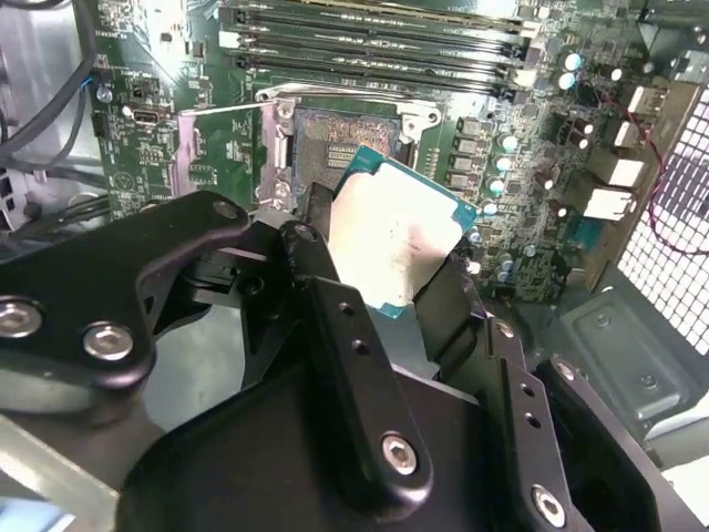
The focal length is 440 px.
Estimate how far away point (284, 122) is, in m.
0.24
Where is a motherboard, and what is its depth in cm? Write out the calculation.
Location: (247, 100)
Edges: (101, 150), (636, 150)
Apparent size = 636 − 101 = 535 px
Actual size ≈ 30.4 cm
Distance from the camera = focal length × actual size ÷ apparent size = 440 × 30.4 ÷ 535 = 25.0 cm
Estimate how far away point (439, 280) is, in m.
0.15
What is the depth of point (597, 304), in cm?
24.8
